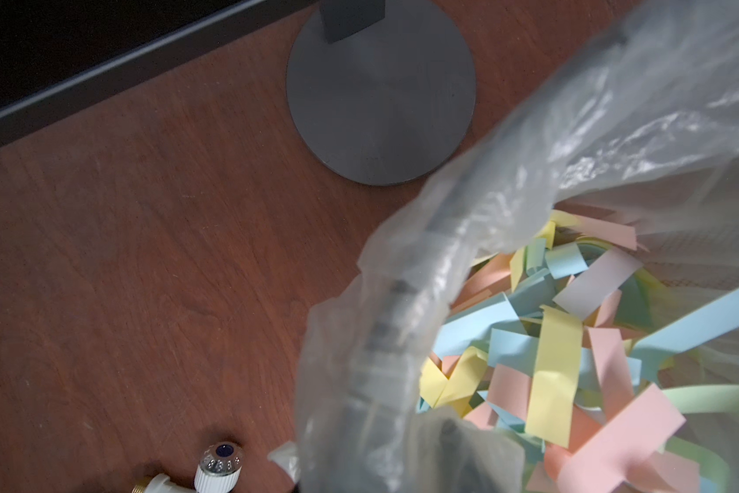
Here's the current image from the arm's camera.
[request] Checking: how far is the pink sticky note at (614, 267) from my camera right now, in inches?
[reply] roughly 6.9 in
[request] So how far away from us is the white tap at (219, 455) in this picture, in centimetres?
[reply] roughly 27.0 cm
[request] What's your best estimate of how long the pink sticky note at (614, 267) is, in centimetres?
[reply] roughly 5.0 cm
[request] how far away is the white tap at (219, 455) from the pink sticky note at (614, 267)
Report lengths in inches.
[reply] roughly 13.7 in
